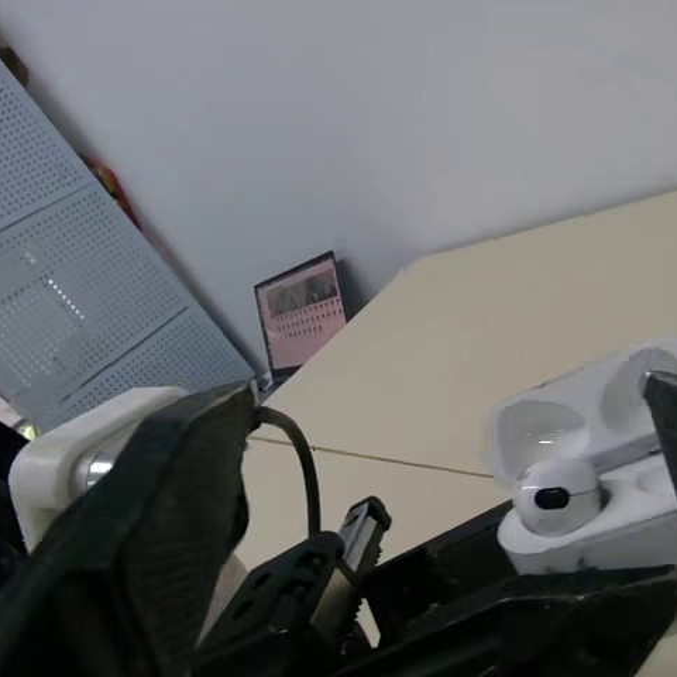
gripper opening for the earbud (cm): 1.7
